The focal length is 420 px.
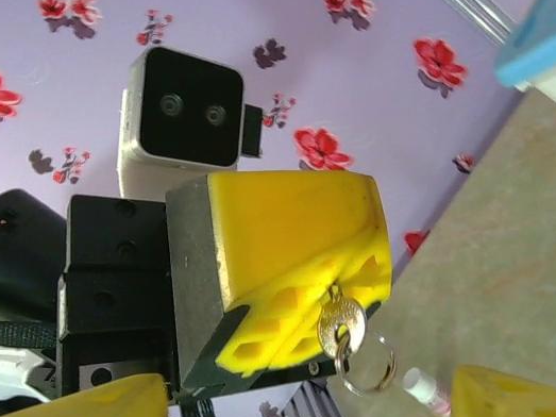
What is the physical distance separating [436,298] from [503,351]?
160 mm

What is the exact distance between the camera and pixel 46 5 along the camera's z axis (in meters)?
0.694

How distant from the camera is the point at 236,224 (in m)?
0.093

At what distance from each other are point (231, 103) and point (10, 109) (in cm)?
66.9

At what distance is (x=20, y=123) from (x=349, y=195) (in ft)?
2.466

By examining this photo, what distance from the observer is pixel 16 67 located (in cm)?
69.0

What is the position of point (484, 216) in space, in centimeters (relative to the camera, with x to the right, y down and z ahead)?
(29.3, 1.1, 57.1)

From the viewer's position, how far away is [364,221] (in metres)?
0.088

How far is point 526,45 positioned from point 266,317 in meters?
0.346

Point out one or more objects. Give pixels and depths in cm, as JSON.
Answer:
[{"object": "key", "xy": [338, 322], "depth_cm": 9.8}]

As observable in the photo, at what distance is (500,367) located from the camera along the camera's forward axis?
14.89 inches

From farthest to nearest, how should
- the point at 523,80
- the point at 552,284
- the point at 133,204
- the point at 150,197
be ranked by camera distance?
the point at 552,284 > the point at 523,80 > the point at 150,197 > the point at 133,204

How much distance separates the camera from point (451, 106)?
0.765 metres

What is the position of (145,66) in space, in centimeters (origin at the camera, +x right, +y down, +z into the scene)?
(-4.8, -5.2, 15.6)

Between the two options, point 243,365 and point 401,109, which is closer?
point 243,365

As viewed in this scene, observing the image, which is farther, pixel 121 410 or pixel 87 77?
pixel 87 77

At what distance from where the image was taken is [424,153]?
76.3 centimetres

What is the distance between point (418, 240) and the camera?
30.07 inches
